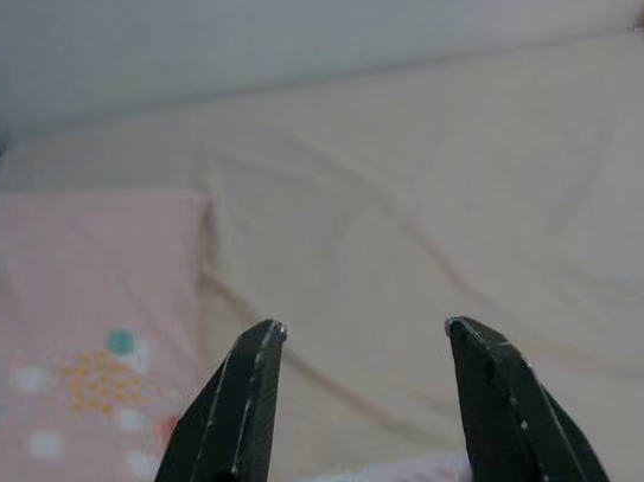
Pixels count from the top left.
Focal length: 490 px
the point at (544, 325) range from camera: 0.469 m.
the point at (203, 436) range from camera: 0.074 m.
the point at (637, 362) range from camera: 0.432 m.
the point at (119, 400) range from camera: 0.350 m.
the point at (639, 8) range from camera: 0.923 m.
the point at (235, 417) range from camera: 0.077 m.
sensor-to-point at (205, 75) distance: 0.842 m.
direct distance the point at (205, 75)–the point at (203, 436): 0.849 m.
